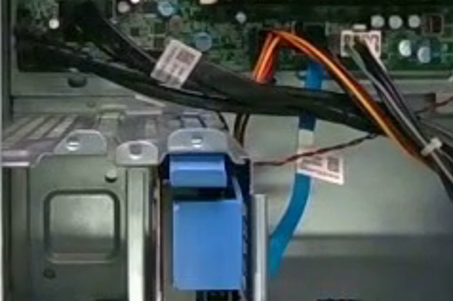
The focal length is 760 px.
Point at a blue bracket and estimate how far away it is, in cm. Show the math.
Pixel: (208, 202)
Edge pixels: (206, 155), (206, 290)
Size in pixels = 290 − 155 = 135 px
Real size ≈ 4.0 cm
Depth = focal length × real size / size in pixels = 760 × 4.0 / 135 = 22.5 cm
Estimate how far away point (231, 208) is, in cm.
22.4
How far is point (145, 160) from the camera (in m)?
0.222
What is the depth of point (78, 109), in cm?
37.4
